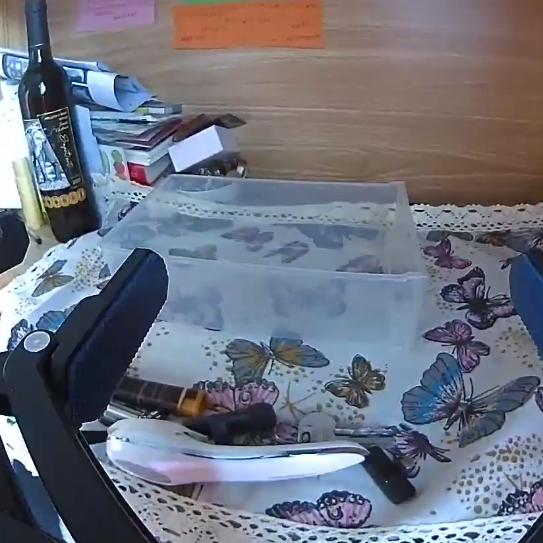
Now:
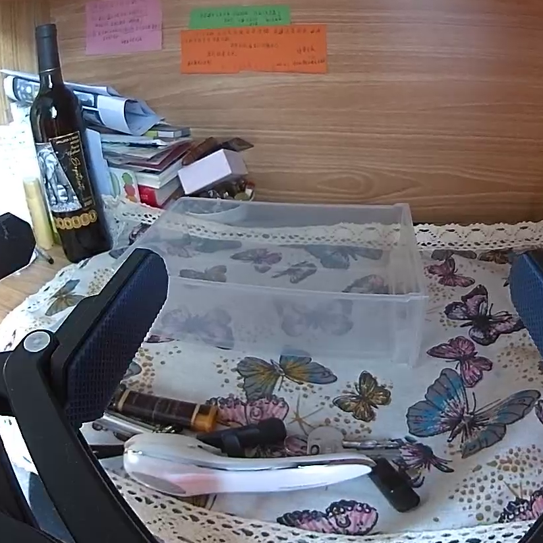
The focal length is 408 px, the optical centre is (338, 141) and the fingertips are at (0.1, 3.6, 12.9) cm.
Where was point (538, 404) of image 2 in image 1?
[538, 392]
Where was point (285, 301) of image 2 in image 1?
[277, 281]
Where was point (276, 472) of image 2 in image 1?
[266, 461]
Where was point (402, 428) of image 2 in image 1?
[397, 414]
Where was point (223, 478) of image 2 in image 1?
[210, 466]
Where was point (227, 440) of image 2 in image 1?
[214, 426]
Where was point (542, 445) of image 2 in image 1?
[542, 435]
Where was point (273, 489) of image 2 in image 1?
[262, 478]
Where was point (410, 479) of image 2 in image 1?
[405, 469]
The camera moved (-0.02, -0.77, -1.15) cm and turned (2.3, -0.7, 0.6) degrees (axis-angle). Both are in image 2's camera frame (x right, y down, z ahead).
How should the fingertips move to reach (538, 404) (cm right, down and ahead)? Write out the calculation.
In image 1: (538, 392)
Lens distortion: too large to triangulate
Depth by eye ≈ 21.3 cm
Right of the camera ≈ 13.8 cm
Down from the camera ≈ 18.2 cm
From the fingertips = (right, down, depth) - fingertips = (13.8, 18.2, 21.3) - (0.1, 3.6, 12.9) = (13.7, 14.6, 8.4) cm
If I closed now, would that point be between the fingertips? no
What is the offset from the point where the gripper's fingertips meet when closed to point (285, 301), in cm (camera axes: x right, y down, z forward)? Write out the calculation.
In image 1: (277, 281)
Lens distortion: small
Corrected for the turn = (277, 281) rotated by (-2.3, 0.7, -0.6) degrees = (283, 300)
Parallax in x = 283 - 285 = -2 px, too small to triangulate
Depth by eye ≈ 28.0 cm
Right of the camera ≈ -3.9 cm
Down from the camera ≈ 11.7 cm
From the fingertips = (right, down, depth) - fingertips = (-3.9, 11.7, 28.0) - (0.1, 3.6, 12.9) = (-4.0, 8.1, 15.1) cm
If I closed now, would that point be between the fingertips? no
